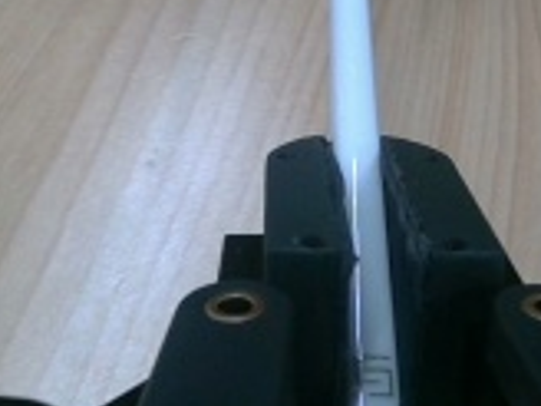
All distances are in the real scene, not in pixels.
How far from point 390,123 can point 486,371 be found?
131 millimetres

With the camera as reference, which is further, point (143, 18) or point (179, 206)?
point (143, 18)

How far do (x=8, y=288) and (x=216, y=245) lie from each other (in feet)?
0.168

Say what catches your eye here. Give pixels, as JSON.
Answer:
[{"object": "stick", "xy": [344, 14]}]

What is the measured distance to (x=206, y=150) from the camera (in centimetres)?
19.7

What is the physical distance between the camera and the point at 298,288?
8.2 centimetres

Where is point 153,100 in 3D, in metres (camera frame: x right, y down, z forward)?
(-0.033, -0.029, 0.205)

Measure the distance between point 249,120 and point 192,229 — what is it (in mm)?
37

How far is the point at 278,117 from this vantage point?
0.667 feet

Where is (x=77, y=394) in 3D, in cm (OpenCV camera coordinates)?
(-4.4, 4.4, 16.5)

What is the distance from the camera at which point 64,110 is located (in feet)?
0.665

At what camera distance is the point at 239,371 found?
0.067 m

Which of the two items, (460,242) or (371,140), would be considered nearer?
(460,242)

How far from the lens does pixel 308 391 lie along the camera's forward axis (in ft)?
0.273

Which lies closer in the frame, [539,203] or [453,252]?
[453,252]

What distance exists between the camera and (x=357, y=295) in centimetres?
9.4

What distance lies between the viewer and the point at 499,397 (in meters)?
0.075
